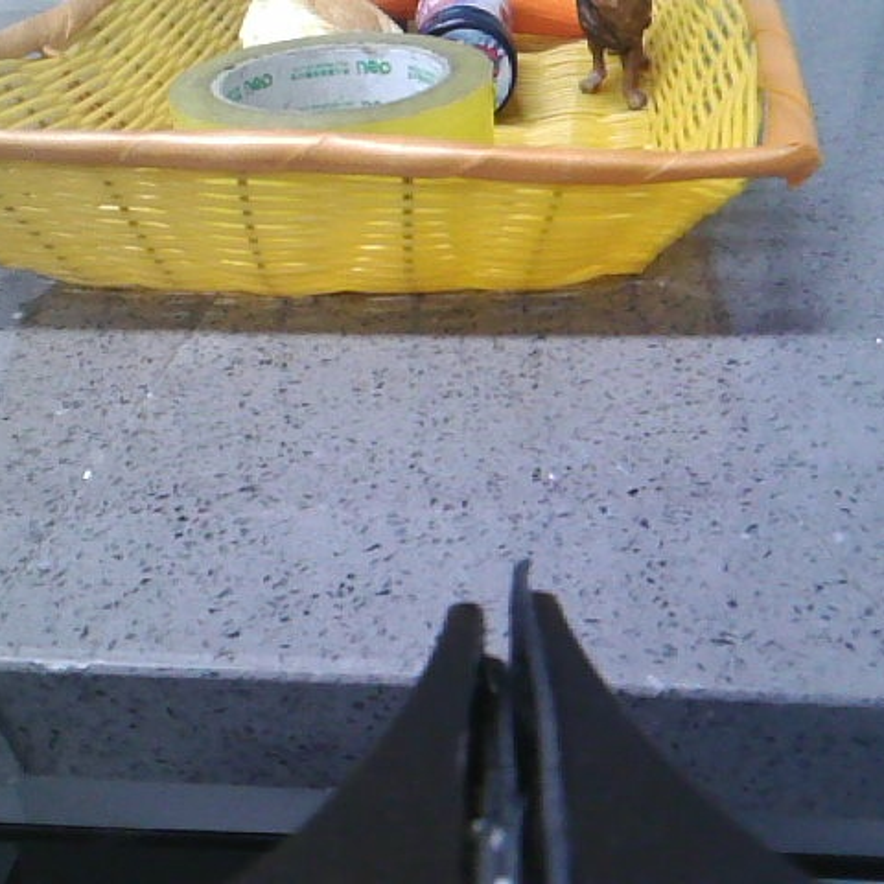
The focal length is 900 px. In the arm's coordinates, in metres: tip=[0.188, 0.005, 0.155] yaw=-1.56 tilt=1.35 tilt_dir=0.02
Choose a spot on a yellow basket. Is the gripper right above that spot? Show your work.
Yellow basket: pixel (45, 155)
Where the gripper would land: (527, 881)
Gap right in the image ≈ -0.125 m
Gap up in the image ≈ 0.173 m
Image right, in the arm's axes = (cos(yaw), sin(yaw)) = (cos(-1.56), sin(-1.56)) = (0.011, -1.000)
Image up, in the arm's axes = (-sin(yaw), cos(yaw)) = (1.000, 0.011)
Move = gap right × image right + gap up × image up = -0.125 × (0.011, -1.000) + 0.173 × (1.000, 0.011) = (0.172, 0.127) m
Goal = tip + move = (0.188, 0.005) + (0.172, 0.127) = (0.360, 0.132) m
Distance to move = √(0.172² + 0.127²) = 0.214 m
Lined up (within 0.02 m)? 0.214 ≥ 0.02, so no
